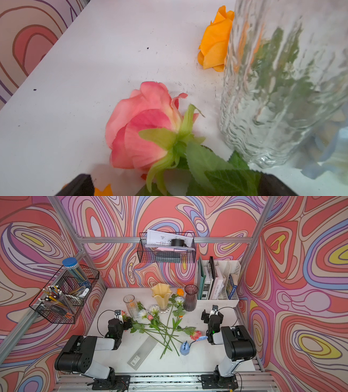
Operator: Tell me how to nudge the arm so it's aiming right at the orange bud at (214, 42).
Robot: Right by 5.0 cm / up by 3.1 cm
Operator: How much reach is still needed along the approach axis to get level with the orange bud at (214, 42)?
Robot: 15.3 cm
